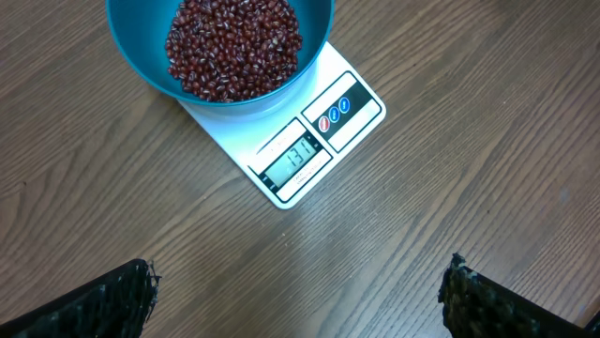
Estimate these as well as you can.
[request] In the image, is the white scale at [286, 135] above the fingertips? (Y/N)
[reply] Y
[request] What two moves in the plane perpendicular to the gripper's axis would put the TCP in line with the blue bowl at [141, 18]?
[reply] left 0.132 m / up 0.075 m
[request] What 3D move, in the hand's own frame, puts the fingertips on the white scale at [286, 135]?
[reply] left 0.014 m / down 0.029 m / forward 0.212 m
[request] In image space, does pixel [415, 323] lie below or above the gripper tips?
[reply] below
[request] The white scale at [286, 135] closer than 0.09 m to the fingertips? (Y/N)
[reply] N
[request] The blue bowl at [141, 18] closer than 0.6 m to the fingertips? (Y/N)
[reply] Y
